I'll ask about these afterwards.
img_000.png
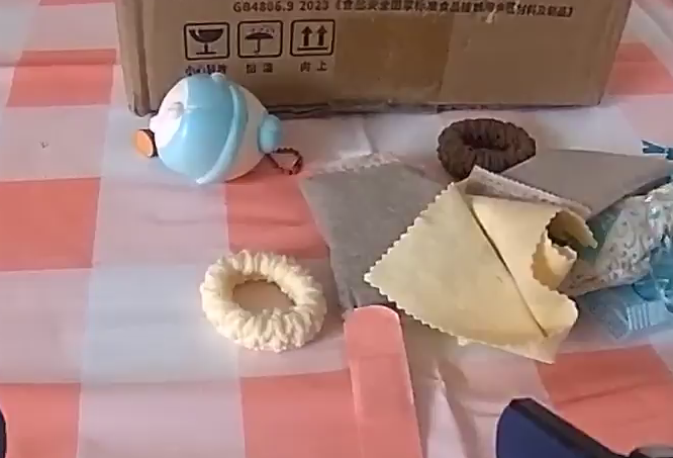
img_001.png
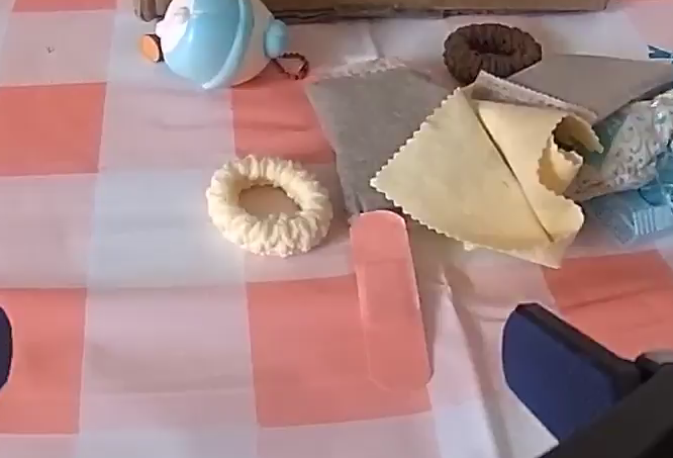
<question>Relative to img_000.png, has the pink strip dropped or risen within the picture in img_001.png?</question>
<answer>risen</answer>
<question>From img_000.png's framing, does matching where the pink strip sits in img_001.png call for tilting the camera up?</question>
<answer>no</answer>
